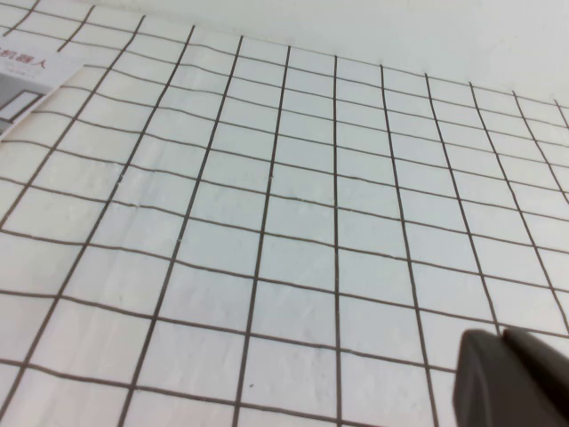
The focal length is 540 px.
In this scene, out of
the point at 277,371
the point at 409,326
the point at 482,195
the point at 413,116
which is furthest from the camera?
the point at 413,116

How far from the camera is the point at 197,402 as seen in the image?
0.813 feet

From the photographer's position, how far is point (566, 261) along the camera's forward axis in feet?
1.266

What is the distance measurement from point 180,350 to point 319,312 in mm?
81

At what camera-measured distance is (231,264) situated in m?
0.313

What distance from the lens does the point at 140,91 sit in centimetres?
42.6

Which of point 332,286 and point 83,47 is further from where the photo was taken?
point 83,47

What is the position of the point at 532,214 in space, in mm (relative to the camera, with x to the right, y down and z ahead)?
(192, -8, 420)

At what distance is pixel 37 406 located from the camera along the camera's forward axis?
0.758ft

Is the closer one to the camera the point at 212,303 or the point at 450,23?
the point at 212,303

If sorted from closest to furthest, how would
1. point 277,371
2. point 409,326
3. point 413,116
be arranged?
point 277,371
point 409,326
point 413,116

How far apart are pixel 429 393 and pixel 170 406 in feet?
0.430

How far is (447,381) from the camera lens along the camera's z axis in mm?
287

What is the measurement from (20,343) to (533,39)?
1.719 ft

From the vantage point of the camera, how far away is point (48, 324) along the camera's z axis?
10.22 inches

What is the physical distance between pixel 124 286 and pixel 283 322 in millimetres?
86

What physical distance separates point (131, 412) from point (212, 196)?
15.5 cm

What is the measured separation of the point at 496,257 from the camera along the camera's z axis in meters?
0.372

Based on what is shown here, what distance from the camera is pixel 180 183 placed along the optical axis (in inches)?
14.02

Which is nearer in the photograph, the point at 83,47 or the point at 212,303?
the point at 212,303

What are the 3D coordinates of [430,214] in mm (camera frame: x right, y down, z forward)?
(107, -7, 391)

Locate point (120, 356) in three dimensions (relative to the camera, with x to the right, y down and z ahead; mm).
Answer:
(-77, 62, 256)
